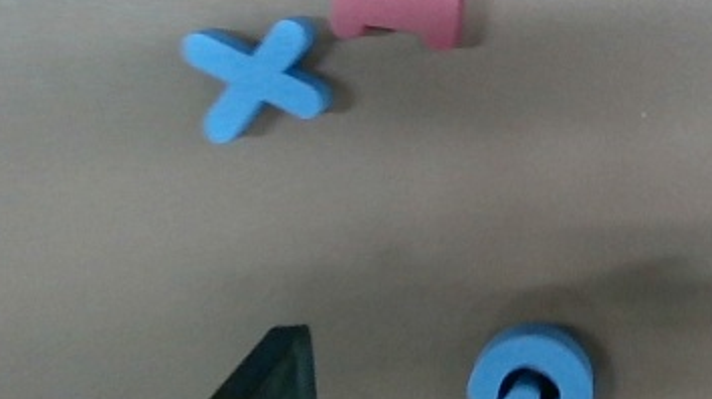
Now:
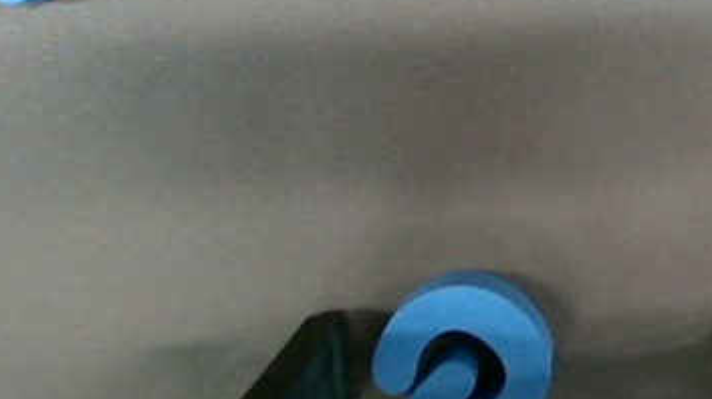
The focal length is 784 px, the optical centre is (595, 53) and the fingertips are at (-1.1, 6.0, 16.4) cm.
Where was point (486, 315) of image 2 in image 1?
[546, 356]
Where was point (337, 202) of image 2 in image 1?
[439, 275]
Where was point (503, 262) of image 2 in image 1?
[559, 316]
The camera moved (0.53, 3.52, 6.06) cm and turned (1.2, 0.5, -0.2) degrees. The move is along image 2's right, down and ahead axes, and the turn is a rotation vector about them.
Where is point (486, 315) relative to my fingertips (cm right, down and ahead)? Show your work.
In image 1: (546, 356)
Lens distortion: small
Corrected for the turn = (546, 356) rotated by (-1.2, -0.5, 0.2) degrees = (538, 375)
Shift in y = 375 − 315 = 60 px
Pixels from centre = 375 − 53 = 322 px
Depth = (focal length × move down − pixels from centre × move ahead) ÷ shift = (784 × 3.52 − 322 × 6.06) ÷ 60 = (2759.68 − 1951.32) ÷ 60 = 808.36 ÷ 60 = 13.5 cm
Right of the camera = (x − centre x) × depth ÷ focal length = (486 − 595) × 13.5 ÷ 784 = -1.9 cm
Down from the camera = (y − centre y) × depth ÷ focal length = (315 − 53) × 13.5 ÷ 784 = 4.5 cm
Offset = (right, down, depth) − fingertips = (-1.9, 4.5, 13.5) − (-1.1, 6.0, 16.4) = (-0.8, -1.5, -2.9) cm
Would closing now pinch that exact spot? maybe
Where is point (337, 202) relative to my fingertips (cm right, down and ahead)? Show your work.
In image 1: (439, 275)
Lens distortion: small
Corrected for the turn = (439, 275) rotated by (-1.2, -0.5, 0.2) degrees = (430, 293)
Shift in x = 430 − 337 = 93 px
Pixels from centre = 430 − 595 = -165 px
Depth = (focal length × move right − pixels from centre × move ahead) ÷ shift = (784 × 0.53 − (-165) × 6.06) ÷ 93 = (415.52 − (-999.9)) ÷ 93 = 1415.42 ÷ 93 = 15.2 cm
Right of the camera = (x − centre x) × depth ÷ focal length = (337 − 595) × 15.2 ÷ 784 = -5.0 cm
Down from the camera = (y − centre y) × depth ÷ focal length = (202 − 53) × 15.2 ÷ 784 = 2.9 cm
Offset = (right, down, depth) − fingertips = (-5.0, 2.9, 15.2) − (-1.1, 6.0, 16.4) = (-3.9, -3.1, -1.2) cm
Would closing now pinch that exact spot? no
